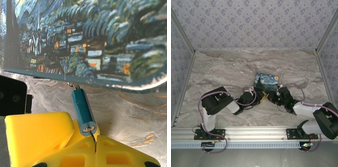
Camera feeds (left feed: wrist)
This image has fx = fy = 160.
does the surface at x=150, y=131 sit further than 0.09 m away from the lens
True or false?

True

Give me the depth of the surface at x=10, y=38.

About 0.130 m

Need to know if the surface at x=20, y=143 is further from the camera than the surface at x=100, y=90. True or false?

False

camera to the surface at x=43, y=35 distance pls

About 0.085 m

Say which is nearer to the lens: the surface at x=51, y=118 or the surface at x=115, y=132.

The surface at x=51, y=118

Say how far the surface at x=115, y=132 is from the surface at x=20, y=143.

About 0.081 m

